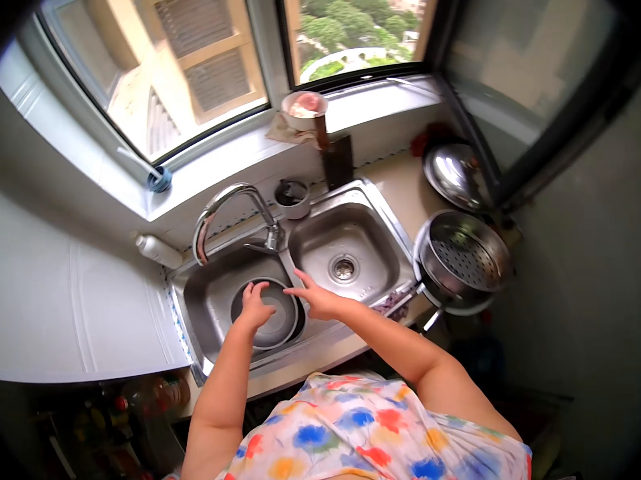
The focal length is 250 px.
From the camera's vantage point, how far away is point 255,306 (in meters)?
0.511

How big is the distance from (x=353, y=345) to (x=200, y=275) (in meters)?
0.660

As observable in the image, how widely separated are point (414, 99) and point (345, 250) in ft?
1.923

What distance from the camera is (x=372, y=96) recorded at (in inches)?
27.11

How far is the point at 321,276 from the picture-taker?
0.856 metres

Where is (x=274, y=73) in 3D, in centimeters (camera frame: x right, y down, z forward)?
(-11.7, -42.1, 50.9)

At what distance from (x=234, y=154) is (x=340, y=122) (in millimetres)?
310

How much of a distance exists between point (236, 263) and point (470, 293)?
2.606 feet

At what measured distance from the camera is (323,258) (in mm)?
881

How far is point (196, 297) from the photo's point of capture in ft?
2.833

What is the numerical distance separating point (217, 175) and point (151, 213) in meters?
0.226

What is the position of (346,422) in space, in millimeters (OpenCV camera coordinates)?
(32, 237, 254)

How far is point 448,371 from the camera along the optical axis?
1.023 ft

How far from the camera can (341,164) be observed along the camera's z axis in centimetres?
75.1

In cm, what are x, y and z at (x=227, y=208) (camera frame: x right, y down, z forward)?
(-31.3, -10.7, 78.3)

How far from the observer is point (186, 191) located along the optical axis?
0.593 meters

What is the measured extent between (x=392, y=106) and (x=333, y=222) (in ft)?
1.373

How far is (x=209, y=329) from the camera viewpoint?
827mm
